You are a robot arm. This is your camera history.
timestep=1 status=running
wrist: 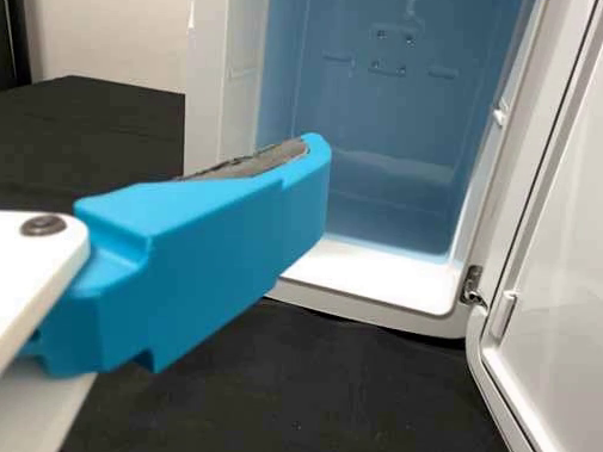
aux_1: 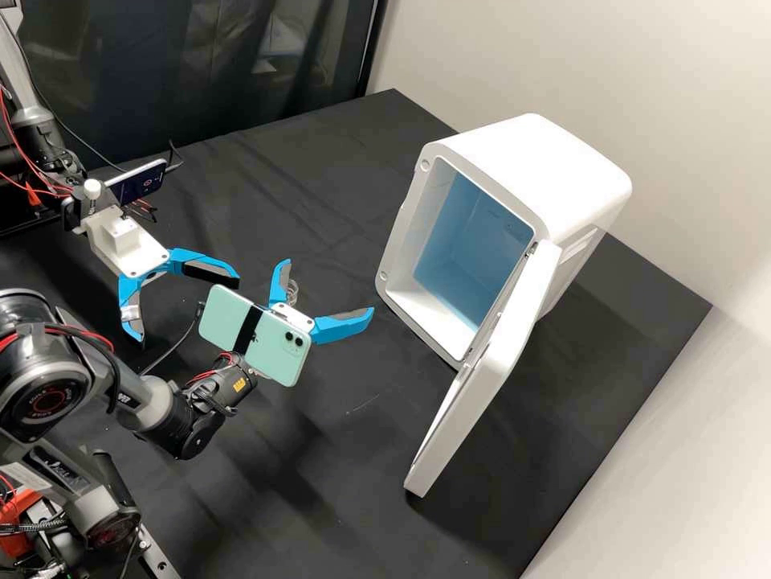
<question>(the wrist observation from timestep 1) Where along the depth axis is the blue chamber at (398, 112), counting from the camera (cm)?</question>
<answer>55.4 centimeters</answer>
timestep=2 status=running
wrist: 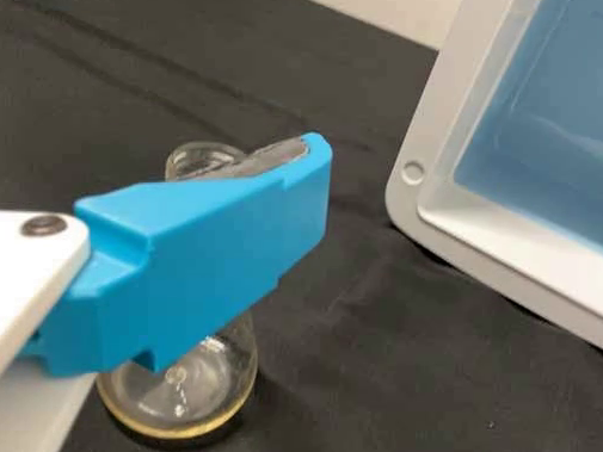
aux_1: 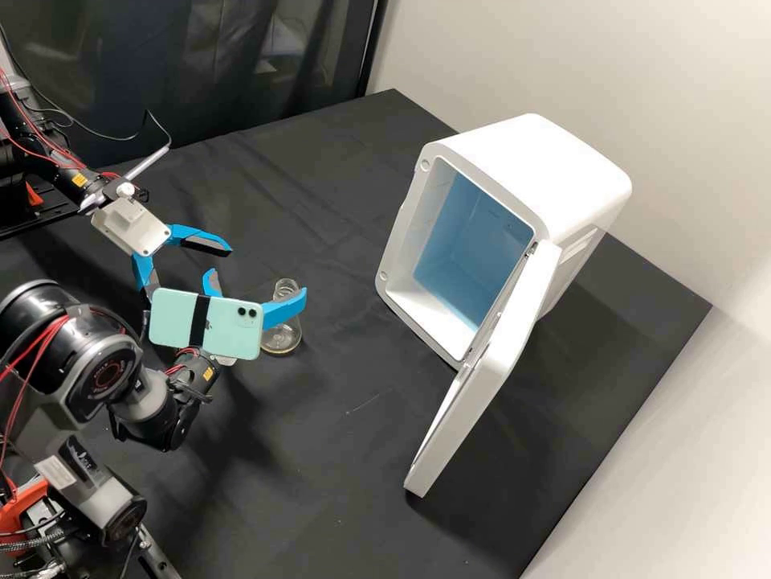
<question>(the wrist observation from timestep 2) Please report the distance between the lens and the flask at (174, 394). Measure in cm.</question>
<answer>24.9 centimeters</answer>
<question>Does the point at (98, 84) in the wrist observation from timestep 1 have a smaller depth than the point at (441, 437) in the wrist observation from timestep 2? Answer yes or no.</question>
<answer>No</answer>
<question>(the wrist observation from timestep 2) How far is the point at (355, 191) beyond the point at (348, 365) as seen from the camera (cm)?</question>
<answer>17.1 centimeters</answer>
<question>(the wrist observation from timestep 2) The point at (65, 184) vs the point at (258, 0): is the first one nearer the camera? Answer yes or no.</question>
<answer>Yes</answer>
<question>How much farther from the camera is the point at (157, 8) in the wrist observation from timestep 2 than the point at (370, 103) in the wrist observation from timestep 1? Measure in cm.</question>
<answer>22.8 centimeters</answer>
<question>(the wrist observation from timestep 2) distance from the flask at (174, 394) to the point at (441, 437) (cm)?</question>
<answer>14.6 centimeters</answer>
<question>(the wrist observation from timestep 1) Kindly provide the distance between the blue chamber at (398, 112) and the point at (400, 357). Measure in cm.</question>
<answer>26.8 centimeters</answer>
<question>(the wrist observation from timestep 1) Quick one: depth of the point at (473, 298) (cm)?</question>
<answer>38.7 centimeters</answer>
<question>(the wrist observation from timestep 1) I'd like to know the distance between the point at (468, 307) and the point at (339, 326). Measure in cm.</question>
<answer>10.3 centimeters</answer>
